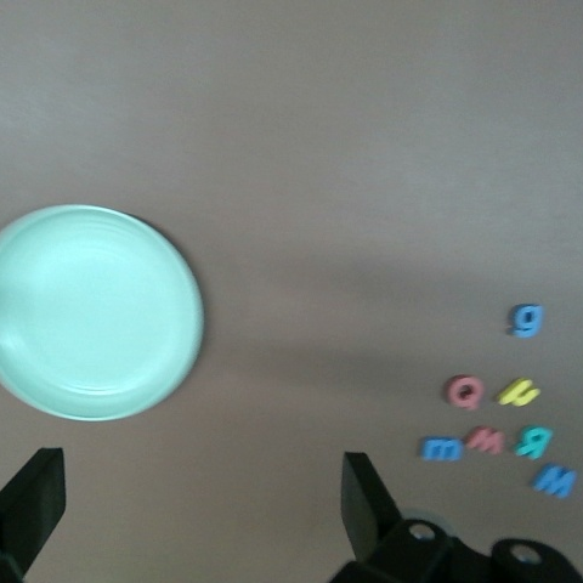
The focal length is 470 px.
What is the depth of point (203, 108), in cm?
40.8
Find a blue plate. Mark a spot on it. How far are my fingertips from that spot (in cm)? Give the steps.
Where the fingertips would meet: at (205, 474), depth: about 16.4 cm
Blue plate: at (86, 315), depth: about 44.0 cm
Forward = object depth - fingertip depth = 44.0 - 16.4 = 27.6 cm
Right of the fingertips: about -12.8 cm
Down from the fingertips: about -4.5 cm
Straight-line distance = sqrt(forward^2 + right^2 + down^2) = sqrt(27.6^2 + (-12.8)^2 + (-4.5)^2) = 30.8 cm
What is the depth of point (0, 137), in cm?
40.4
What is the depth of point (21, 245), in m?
0.41
